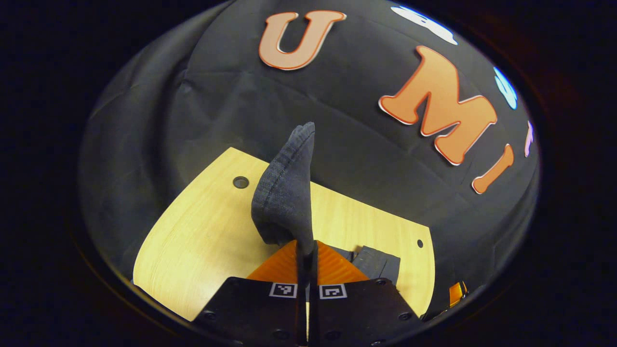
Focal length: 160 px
**At what distance from the camera does the spot at 315,109 appear?
1: 44.0cm 2: 74.9cm 3: 15.2cm 4: 25.8cm**
1

**What's the depth to the spot at 197,217?
1: 62.1cm 2: 32.4cm 3: 17.0cm 4: 8.9cm**
2

**How far off is the spot at 330,116 from whoever took this picture?
1: 43.9cm 2: 89.2cm**
1

**How much more remote from the camera is the spot at 385,242 than the spot at 363,119?
1: 16.4cm 2: 34.7cm 3: 73.5cm 4: 7.8cm**
4

**depth from camera for the spot at 245,92
1: 114.3cm 2: 187.5cm 3: 42.5cm 4: 69.7cm**
3

**What's the distance from my viewpoint to the spot at 229,75?
1: 17.6cm 2: 8.6cm 3: 36.2cm 4: 74.5cm**
3

